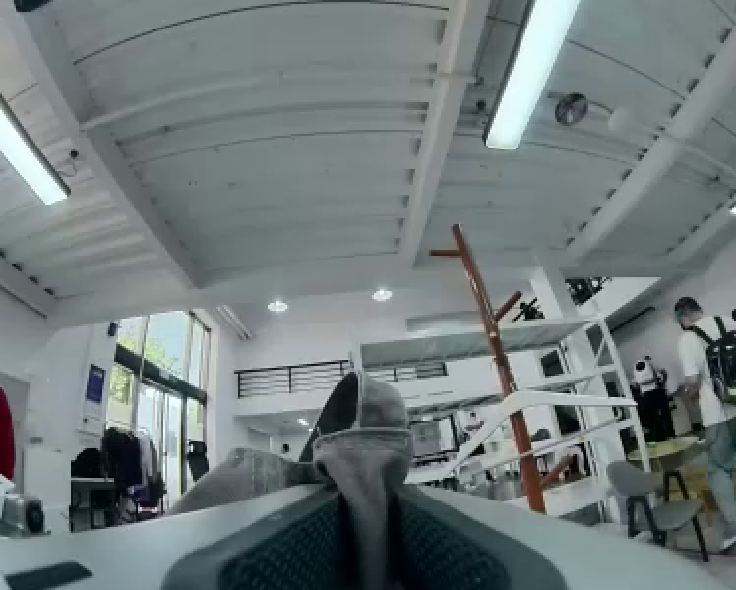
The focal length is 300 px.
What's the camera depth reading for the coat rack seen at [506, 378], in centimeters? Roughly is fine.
approximately 61cm
